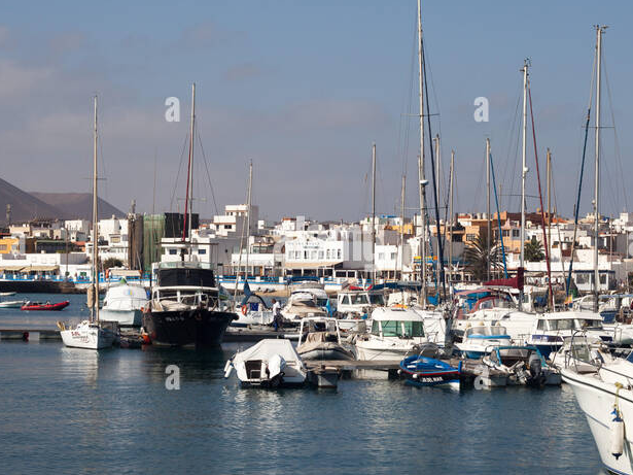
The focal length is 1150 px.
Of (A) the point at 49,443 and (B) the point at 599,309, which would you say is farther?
(B) the point at 599,309

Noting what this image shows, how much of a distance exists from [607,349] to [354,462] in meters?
24.2

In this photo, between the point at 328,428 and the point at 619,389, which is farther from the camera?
the point at 328,428

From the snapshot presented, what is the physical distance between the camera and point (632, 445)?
1011 inches

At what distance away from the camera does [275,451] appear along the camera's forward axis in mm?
33748

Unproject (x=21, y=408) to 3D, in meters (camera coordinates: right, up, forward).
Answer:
(-11.54, -6.68, 44.66)

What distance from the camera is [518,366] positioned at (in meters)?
52.5

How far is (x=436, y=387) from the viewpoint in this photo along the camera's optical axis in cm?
5062

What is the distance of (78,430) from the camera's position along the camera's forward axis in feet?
126

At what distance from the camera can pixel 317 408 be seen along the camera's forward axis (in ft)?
143

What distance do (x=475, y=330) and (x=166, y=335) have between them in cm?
2189

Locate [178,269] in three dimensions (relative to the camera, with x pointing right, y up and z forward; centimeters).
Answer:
(-918, -214, 7646)

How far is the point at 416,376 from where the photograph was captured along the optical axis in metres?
51.2

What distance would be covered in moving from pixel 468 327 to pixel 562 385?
1070 centimetres

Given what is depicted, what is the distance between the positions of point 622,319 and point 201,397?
105 feet

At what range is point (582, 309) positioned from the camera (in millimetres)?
67963

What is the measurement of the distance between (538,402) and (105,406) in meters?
17.4

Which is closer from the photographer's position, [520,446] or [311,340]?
[520,446]

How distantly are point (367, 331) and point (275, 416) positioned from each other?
851 inches

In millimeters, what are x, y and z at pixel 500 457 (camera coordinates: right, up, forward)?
(5262, -6292, 32463)

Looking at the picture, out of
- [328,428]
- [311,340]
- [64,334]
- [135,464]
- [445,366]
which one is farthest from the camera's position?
[64,334]

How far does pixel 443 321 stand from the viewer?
57.5 meters

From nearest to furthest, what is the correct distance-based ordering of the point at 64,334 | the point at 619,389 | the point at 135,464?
1. the point at 619,389
2. the point at 135,464
3. the point at 64,334
